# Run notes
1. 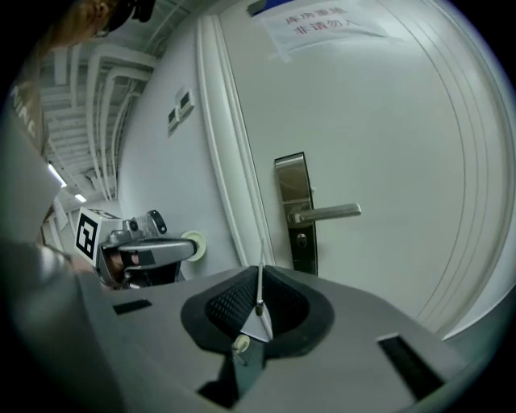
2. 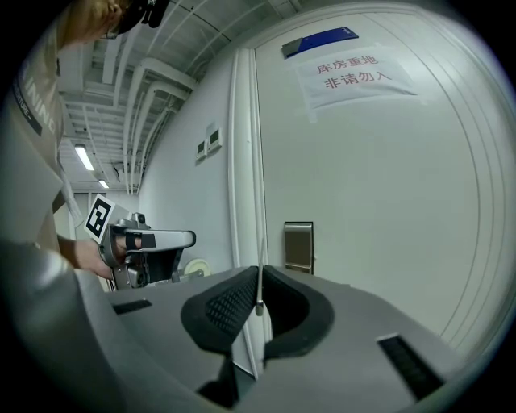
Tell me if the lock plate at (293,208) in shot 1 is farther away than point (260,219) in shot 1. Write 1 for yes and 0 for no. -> 0
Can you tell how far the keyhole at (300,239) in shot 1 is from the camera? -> Around 0.287 m.
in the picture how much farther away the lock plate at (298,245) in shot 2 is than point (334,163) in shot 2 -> My estimate is 0.040 m.
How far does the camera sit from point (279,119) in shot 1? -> Point (279,119) in shot 1 sits about 0.244 m away.
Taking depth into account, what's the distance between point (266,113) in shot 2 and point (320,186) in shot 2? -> It's about 0.283 m.
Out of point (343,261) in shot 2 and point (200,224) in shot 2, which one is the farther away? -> Point (200,224) in shot 2 is deeper.
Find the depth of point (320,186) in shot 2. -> Point (320,186) in shot 2 sits about 0.250 m away.
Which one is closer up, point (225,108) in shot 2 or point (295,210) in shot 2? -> The closer one is point (295,210) in shot 2.
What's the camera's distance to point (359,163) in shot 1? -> Its depth is about 0.196 m.
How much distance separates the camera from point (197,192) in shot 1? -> Its depth is about 0.431 m.
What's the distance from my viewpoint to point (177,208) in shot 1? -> The depth is 0.540 m.
